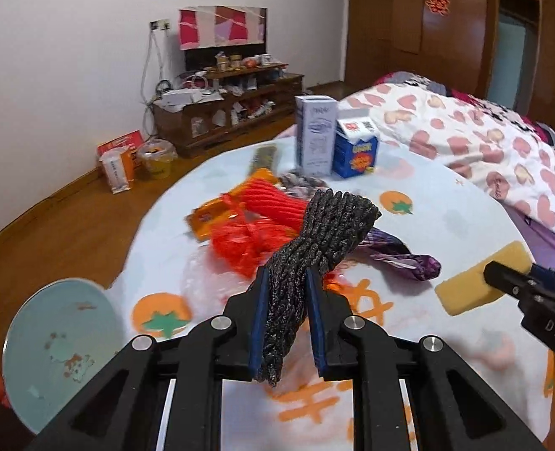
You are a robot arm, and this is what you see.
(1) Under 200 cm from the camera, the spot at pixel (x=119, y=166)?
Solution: yes
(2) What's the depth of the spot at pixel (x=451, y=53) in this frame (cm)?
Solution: 209.1 cm
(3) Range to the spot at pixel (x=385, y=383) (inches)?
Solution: 2.0 in
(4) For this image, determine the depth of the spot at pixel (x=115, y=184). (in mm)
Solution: 1441 mm
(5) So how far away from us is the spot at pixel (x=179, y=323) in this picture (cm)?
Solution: 22.1 cm
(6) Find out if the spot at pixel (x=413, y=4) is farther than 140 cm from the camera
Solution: yes
